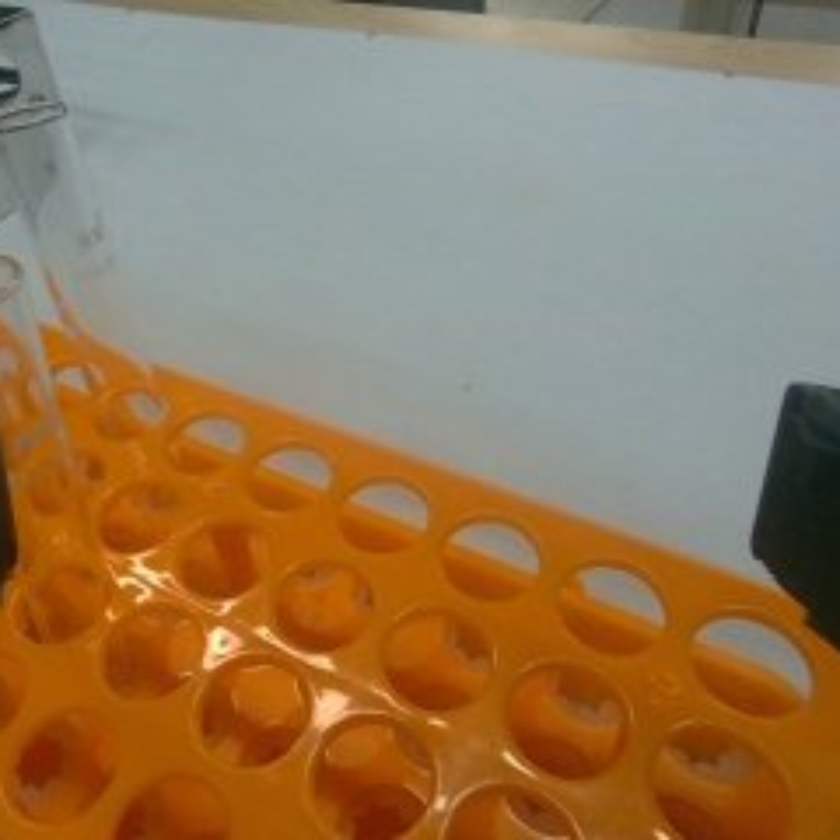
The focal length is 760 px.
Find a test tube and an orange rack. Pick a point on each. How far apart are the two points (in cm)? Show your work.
Test tube: pixel (33, 138), depth ≈ 13.6 cm
Orange rack: pixel (358, 652), depth ≈ 13.0 cm
Gap in the image plane ≈ 10.8 cm
Depth gap = 13.6 - 13.0 = 0.6 cm
Straight-line distance = √(gap in the image plane² + depth gap²) = √(10.8² + 0.6²) = 10.8 cm
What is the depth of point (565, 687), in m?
0.126
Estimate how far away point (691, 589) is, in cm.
13.1
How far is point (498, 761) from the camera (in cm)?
11.5
